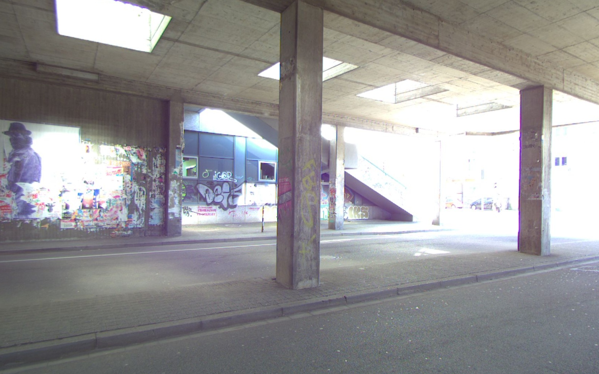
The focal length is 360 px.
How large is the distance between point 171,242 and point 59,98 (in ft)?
17.2

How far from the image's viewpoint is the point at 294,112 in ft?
17.1

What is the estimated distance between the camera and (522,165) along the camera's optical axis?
9342 mm

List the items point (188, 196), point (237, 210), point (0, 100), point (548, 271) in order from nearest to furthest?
point (548, 271), point (0, 100), point (188, 196), point (237, 210)

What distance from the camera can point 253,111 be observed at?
14119mm

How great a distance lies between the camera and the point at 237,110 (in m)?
13.9

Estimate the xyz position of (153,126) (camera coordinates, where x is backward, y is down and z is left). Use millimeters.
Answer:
(-12076, -1948, 4900)

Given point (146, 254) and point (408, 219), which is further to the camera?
point (408, 219)

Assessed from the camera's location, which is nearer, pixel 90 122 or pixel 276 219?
pixel 276 219

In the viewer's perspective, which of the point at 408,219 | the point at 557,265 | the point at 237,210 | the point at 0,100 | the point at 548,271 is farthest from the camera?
the point at 408,219

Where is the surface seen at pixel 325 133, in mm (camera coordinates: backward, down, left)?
(-16388, -2331, -1175)

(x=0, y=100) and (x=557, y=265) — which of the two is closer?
(x=557, y=265)

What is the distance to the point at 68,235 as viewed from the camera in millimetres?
10756

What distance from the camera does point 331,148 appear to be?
52.7 feet

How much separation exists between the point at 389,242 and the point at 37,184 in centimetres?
1058

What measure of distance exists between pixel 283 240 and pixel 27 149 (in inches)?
362

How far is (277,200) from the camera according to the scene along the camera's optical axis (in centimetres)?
547

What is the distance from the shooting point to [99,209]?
11.2 meters

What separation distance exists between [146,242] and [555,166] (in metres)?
48.4

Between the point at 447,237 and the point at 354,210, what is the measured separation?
885 centimetres

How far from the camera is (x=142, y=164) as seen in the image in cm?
1189

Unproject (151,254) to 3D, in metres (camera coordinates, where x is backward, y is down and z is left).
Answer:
(-8.45, 1.54, 3.48)

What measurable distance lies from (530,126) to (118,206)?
39.3ft
